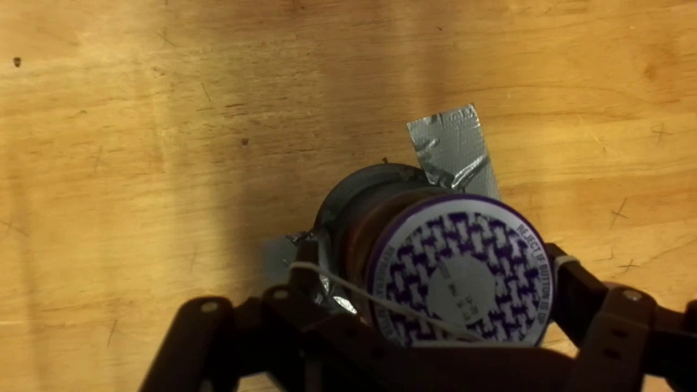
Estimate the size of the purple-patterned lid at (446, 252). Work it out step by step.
Physical size: about 6.2 cm
Edges: (386, 228), (552, 294)
Apparent size = sqrt((552 - 386)^2 + (294 - 228)^2) = 179 px
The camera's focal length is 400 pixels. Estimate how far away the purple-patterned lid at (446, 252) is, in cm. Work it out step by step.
Depth = focal length * physical size / apparent size = 400 * 6.2 / 179 = 13.9 cm
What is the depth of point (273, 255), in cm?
26.2
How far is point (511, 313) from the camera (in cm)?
13.7
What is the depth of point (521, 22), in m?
0.265
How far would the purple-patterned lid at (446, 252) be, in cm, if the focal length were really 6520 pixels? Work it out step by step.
Depth = focal length * physical size / apparent size = 6520 * 6.2 / 179 = 225.8 cm
